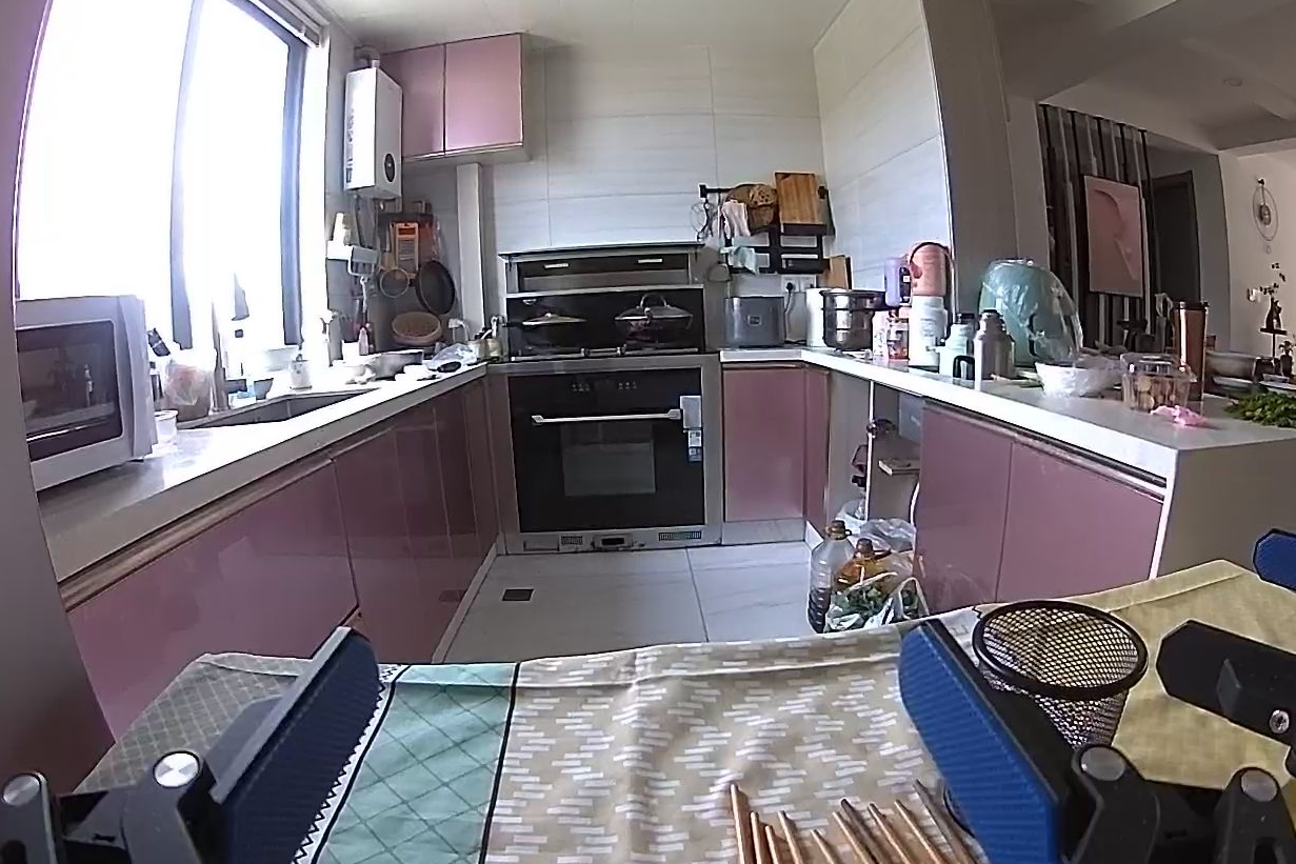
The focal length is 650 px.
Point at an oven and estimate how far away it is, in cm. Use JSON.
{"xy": [612, 457], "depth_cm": 255.9}
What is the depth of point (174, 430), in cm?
95.5
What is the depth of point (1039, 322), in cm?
152.1
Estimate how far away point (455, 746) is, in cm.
34.4
